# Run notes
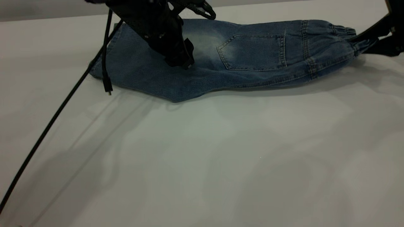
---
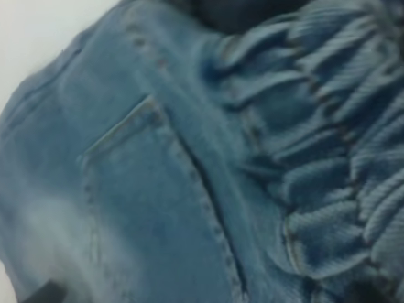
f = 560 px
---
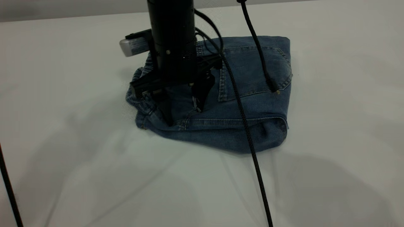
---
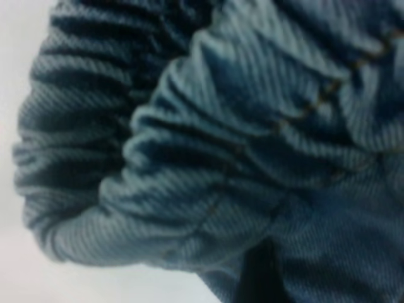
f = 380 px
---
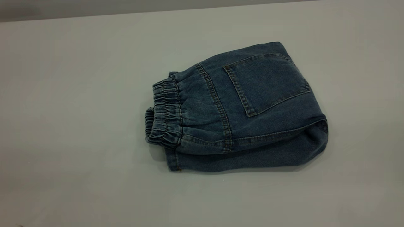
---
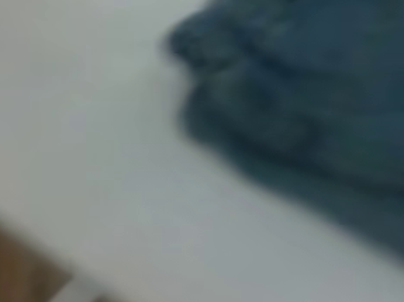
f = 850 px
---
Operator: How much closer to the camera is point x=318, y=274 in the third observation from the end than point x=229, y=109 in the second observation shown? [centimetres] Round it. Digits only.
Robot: 6
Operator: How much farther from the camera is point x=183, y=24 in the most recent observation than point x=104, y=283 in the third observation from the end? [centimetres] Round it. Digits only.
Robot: 37
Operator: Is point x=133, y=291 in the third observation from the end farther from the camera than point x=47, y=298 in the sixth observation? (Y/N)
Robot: N
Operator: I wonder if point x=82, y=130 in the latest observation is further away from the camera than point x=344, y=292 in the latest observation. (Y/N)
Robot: Y
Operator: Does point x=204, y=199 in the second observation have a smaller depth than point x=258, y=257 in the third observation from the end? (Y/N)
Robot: N
